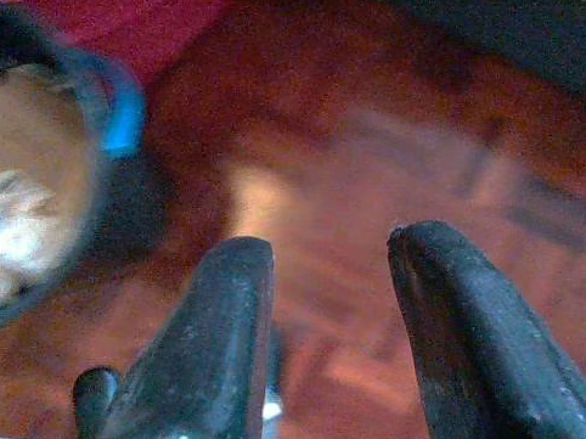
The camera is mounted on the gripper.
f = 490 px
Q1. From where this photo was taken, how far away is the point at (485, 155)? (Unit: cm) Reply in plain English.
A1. The camera sees the point at (485, 155) at a depth of 65.6 centimetres.

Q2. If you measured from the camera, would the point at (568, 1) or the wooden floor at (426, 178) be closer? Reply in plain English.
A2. Of the two, the point at (568, 1) and the wooden floor at (426, 178), the one nearest the camera is the point at (568, 1).

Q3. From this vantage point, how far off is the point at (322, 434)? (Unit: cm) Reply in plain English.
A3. In camera coordinates, the point at (322, 434) has a depth of 66.8 centimetres.

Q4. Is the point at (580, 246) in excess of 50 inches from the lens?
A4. nope

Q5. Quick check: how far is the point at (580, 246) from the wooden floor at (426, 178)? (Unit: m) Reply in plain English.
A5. The Euclidean distance from the point at (580, 246) to the wooden floor at (426, 178) measures 0.230 metres.

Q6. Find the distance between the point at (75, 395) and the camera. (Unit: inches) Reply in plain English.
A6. From where the picture was taken, the point at (75, 395) is about 25.7 inches away.

